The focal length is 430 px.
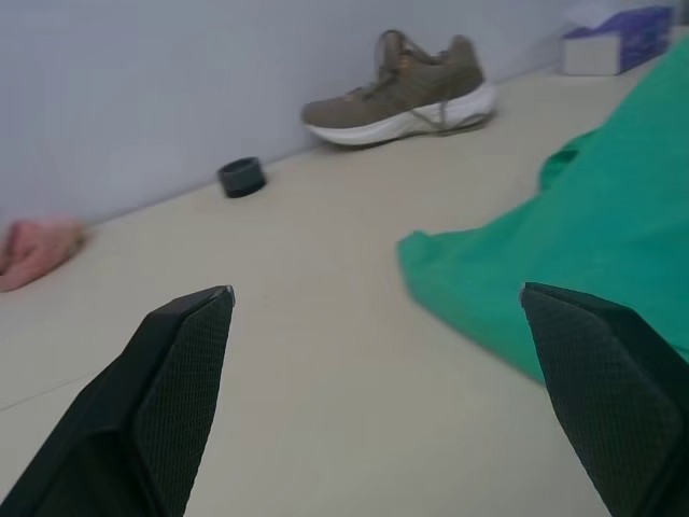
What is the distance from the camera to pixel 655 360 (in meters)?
0.065

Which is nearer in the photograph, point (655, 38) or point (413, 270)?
point (413, 270)

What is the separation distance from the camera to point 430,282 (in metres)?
0.290

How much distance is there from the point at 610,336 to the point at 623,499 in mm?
26

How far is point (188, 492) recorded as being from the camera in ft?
0.246

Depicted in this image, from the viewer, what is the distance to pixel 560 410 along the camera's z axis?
3.50 inches

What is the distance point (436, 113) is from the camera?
0.575 m

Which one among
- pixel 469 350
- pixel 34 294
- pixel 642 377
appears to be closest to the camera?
pixel 642 377

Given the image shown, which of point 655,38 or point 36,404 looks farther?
point 655,38

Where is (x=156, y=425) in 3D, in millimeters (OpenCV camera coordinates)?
(-28, 25, 64)

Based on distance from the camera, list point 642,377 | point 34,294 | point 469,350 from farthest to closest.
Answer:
point 34,294
point 469,350
point 642,377

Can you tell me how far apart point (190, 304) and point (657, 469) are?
0.083 meters

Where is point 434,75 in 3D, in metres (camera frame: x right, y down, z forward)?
(0.118, -0.243, 0.557)

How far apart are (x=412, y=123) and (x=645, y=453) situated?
0.573 meters

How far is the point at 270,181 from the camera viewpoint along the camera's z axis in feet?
2.008

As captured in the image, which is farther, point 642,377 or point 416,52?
point 416,52

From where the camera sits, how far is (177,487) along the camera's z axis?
0.070 metres

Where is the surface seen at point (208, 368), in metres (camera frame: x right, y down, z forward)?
(-0.028, 0.022, 0.087)

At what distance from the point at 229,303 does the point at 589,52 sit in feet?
2.450

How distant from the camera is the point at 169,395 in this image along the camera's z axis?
0.222 feet

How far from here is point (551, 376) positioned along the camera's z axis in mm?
92

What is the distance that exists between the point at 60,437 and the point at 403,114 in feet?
1.924
